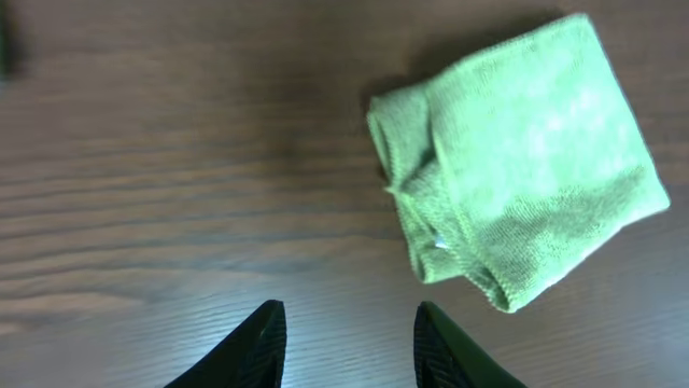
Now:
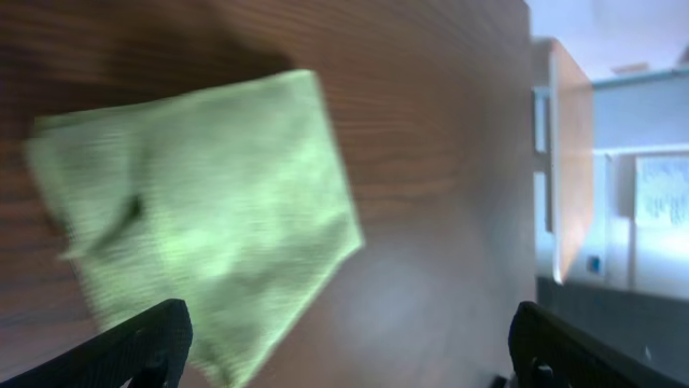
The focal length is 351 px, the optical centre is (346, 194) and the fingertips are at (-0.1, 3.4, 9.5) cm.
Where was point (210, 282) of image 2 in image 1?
[487, 219]
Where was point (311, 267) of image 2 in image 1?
[592, 218]
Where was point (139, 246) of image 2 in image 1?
[430, 182]
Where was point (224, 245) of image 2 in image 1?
[498, 188]
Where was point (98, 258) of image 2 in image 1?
[405, 190]
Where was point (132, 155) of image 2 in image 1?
[426, 116]
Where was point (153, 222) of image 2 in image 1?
[439, 165]
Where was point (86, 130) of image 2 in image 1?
[398, 101]
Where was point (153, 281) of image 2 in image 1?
[442, 212]
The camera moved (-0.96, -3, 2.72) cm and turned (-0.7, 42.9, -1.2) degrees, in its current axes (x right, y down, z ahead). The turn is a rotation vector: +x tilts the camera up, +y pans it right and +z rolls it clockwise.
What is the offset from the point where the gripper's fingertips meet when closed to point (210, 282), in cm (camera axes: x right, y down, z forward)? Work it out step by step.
In image 1: (487, 219)
Lens distortion: small
With the camera's turn undone = (487, 219) rotated by (0.7, -42.9, 1.2) degrees = (211, 214)
Shift in y = 214 - 282 = -68 px
Pixels from centre = 214 - 194 = 20 px
Depth = (focal length · move down - pixels from centre · move ahead) / shift = (351 · (-3) - 20 · 2.72) / (-68) = (-1053 - 54.4) / (-68) = -1107.4 / (-68) = 16.3 cm
Right of the camera = (x - centre x) · depth / focal length = (210 - 346) · 16.3 / 351 = -6.3 cm
Down from the camera = (y - centre y) · depth / focal length = (282 - 194) · 16.3 / 351 = 4.1 cm
From the fingertips = (right, down, depth) - fingertips = (-6.3, 4.1, 16.3) - (-0.1, 3.4, 9.5) = (-6.2, 0.7, 6.8) cm
If I closed now, would that point be between the fingertips? no
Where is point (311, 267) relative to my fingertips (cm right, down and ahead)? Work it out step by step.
In image 1: (592, 218)
Lens distortion: small
With the camera's turn undone = (592, 218) rotated by (0.7, -42.9, 1.2) degrees = (297, 211)
Shift in y = 211 - 267 = -56 px
Pixels from centre = 211 - 194 = 17 px
Depth = (focal length · move down - pixels from centre · move ahead) / shift = (351 · (-3) - 17 · 2.72) / (-56) = (-1053 - 46.24) / (-56) = -1099.24 / (-56) = 19.6 cm
Right of the camera = (x - centre x) · depth / focal length = (311 - 346) · 19.6 / 351 = -2.0 cm
Down from the camera = (y - centre y) · depth / focal length = (267 - 194) · 19.6 / 351 = 4.1 cm
From the fingertips = (right, down, depth) - fingertips = (-2.0, 4.1, 19.6) - (-0.1, 3.4, 9.5) = (-1.9, 0.7, 10.1) cm
If I closed now, would that point be between the fingertips? no
